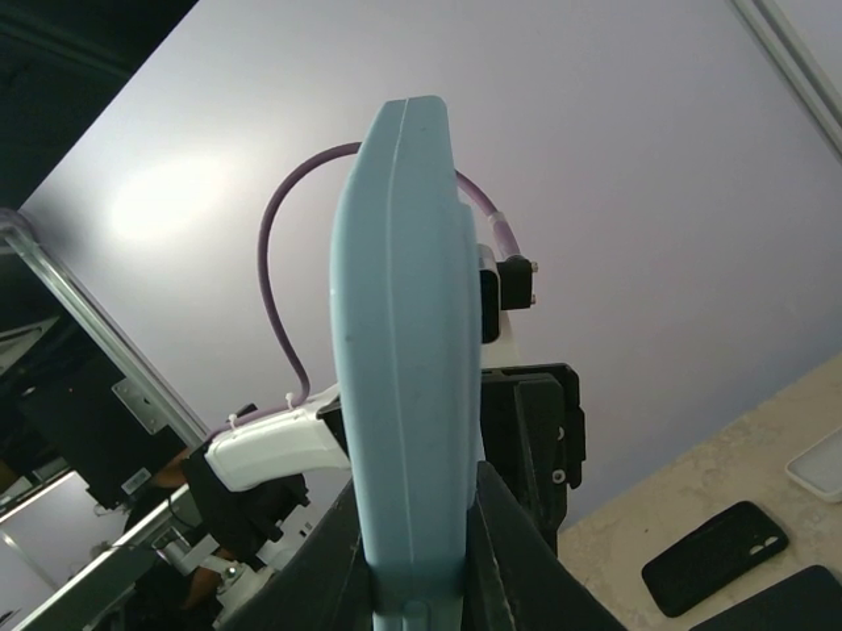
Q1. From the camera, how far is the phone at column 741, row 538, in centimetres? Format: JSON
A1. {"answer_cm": 54.5}

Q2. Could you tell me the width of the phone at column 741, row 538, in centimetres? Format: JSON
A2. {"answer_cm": 6.9}

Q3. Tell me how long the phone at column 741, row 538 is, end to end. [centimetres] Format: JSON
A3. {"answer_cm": 14.9}

